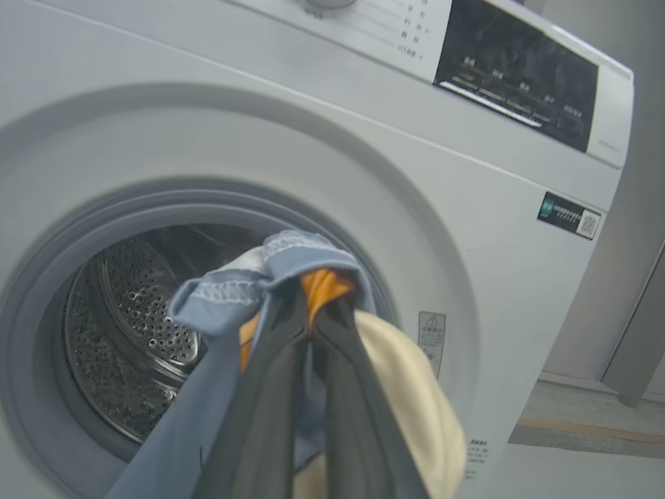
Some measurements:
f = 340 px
Report the depth value at the spot at x=154, y=306. Approx. 37.3cm
Report the depth value at the spot at x=228, y=184. Approx. 24.8cm
Report the depth value at the spot at x=66, y=57. Approx. 19.2cm
Report the depth value at the spot at x=598, y=378. Approx. 154.5cm
Report the depth value at the spot at x=391, y=41. Approx. 22.9cm
Report the depth value at the spot at x=68, y=25. Approx. 18.8cm
Work out how far the spot at x=549, y=283 is from the camera's viewpoint. Approx. 30.7cm
What's the distance between the spot at x=549, y=283 and the spot at x=66, y=57? Approx. 40.1cm
